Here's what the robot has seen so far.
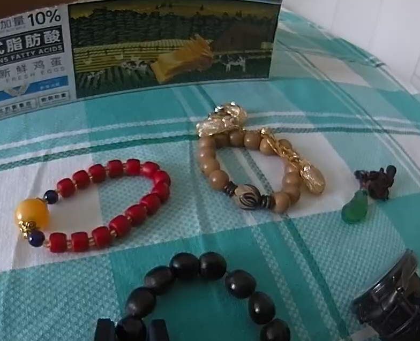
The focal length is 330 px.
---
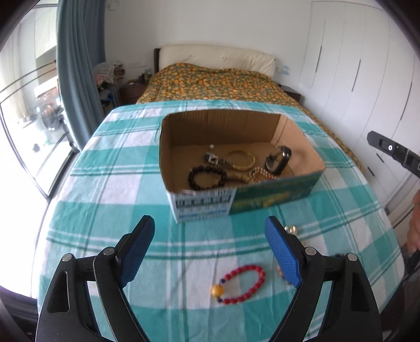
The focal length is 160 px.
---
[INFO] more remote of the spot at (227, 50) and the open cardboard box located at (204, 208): The spot at (227, 50).
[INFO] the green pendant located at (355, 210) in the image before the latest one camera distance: 18.9 centimeters.
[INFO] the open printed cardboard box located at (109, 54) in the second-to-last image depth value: 22.9 centimeters.
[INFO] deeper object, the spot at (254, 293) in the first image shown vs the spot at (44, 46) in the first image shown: The spot at (44, 46) in the first image shown.
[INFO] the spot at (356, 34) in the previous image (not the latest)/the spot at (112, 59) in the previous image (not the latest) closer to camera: The spot at (112, 59) in the previous image (not the latest).
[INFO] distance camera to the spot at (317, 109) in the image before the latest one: 29.3 centimeters.
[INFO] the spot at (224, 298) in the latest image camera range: 17.3 centimeters.
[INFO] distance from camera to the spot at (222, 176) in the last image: 31.5 centimeters.
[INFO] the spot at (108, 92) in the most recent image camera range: 157.8 centimeters.
